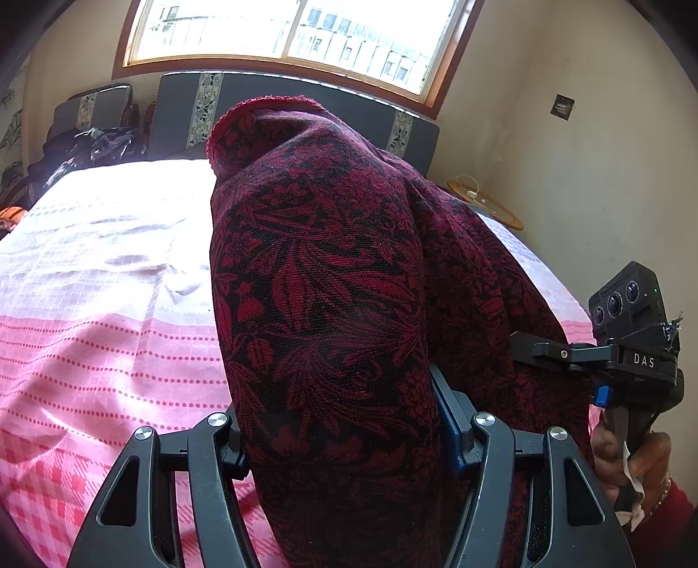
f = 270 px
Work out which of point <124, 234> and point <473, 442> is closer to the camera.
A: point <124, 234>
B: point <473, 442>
B: point <473, 442>
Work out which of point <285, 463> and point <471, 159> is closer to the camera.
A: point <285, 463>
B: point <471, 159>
A: point <285, 463>
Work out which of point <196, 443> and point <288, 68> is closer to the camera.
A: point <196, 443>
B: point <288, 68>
A: point <196, 443>
